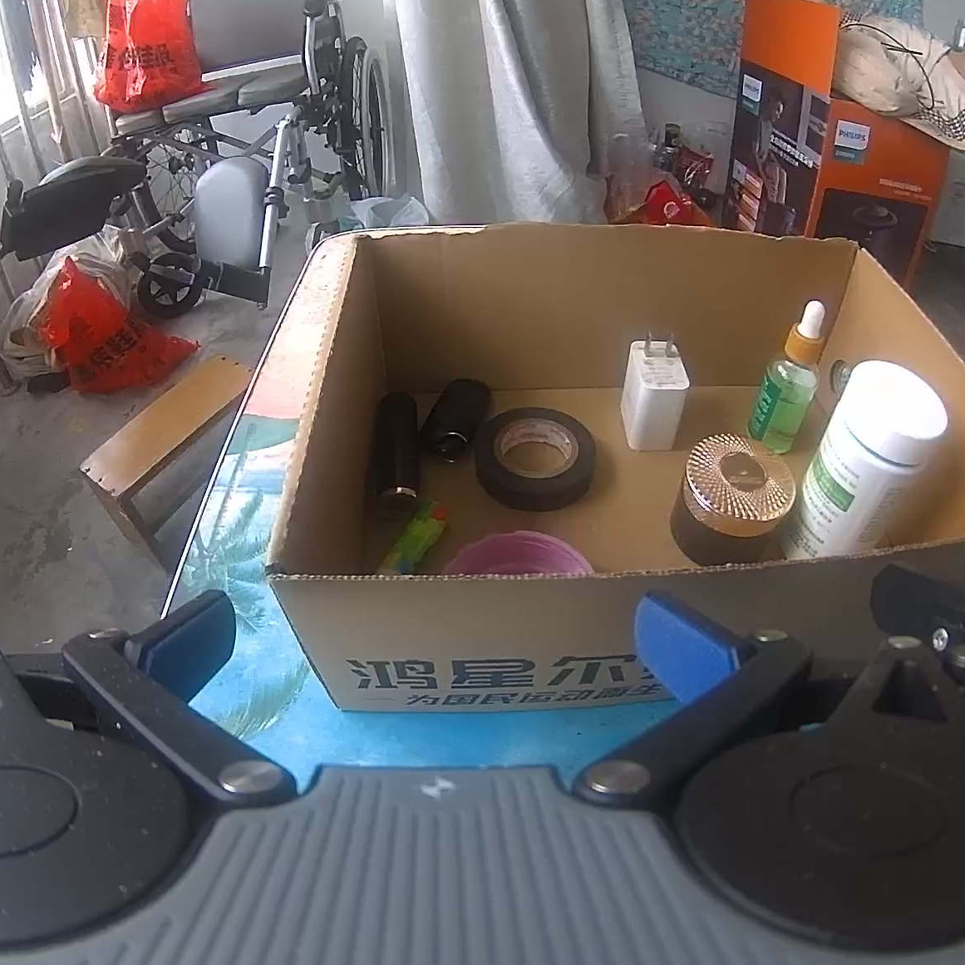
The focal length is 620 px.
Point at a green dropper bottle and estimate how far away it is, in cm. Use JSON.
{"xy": [788, 382], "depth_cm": 30.8}
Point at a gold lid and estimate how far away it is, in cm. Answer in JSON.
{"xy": [734, 488], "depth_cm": 26.9}
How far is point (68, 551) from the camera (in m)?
0.941
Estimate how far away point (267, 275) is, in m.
0.957
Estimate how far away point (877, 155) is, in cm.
103.0
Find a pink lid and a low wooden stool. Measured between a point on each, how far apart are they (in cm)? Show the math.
Pink lid: at (516, 553), depth ~ 29.2 cm
Low wooden stool: at (164, 433), depth ~ 84.4 cm
Offset in the image plane ~ 43.6 cm
Depth offset = 84.4 - 29.2 = 55.2 cm
Distance = sqrt(offset in the image plane**2 + depth offset**2) = sqrt(43.6**2 + 55.2**2) = 70.3 cm
